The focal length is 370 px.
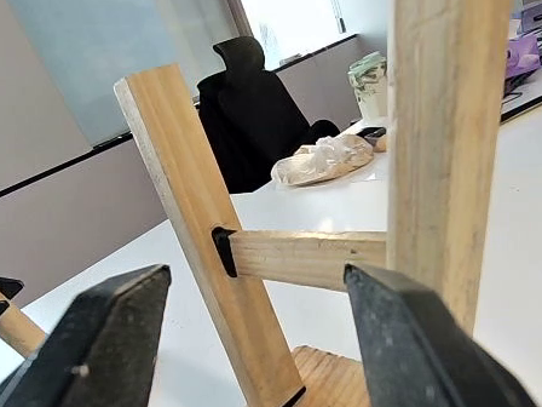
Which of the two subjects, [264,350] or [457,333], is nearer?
[457,333]

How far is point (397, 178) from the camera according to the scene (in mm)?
105

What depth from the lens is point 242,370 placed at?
0.207m

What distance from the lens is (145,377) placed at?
8.2 cm

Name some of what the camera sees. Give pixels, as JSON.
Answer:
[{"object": "dark office chair", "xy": [254, 110]}]

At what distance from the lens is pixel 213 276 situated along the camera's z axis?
20.2 centimetres

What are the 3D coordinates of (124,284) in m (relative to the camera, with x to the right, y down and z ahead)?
(-0.033, 0.018, 0.082)

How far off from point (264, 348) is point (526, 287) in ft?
0.656

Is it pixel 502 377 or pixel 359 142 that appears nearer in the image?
pixel 502 377

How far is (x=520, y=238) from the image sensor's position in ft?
1.052

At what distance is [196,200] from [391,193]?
121 millimetres

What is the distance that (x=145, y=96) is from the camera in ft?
0.642

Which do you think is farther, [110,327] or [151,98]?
[151,98]

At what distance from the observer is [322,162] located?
0.694 metres

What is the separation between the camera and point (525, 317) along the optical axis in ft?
0.782

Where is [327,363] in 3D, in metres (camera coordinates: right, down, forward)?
(0.038, 0.108, 0.236)

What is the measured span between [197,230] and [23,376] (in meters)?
0.144

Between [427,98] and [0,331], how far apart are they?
0.292m
